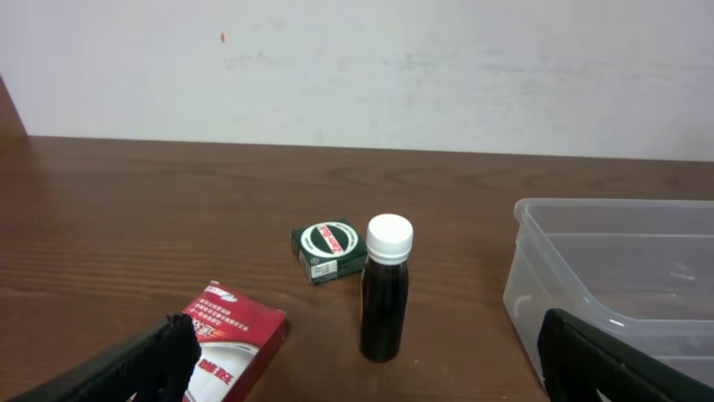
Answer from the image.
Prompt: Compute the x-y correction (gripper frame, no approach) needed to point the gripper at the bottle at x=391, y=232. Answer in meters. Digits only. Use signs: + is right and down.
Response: [0.020, 0.046]

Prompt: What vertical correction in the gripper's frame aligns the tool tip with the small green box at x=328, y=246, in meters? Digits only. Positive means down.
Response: 0.120

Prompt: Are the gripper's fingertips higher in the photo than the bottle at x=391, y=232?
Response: no

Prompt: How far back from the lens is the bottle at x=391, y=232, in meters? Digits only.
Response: 0.229

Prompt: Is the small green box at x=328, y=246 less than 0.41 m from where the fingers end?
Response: yes

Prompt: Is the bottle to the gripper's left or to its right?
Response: right

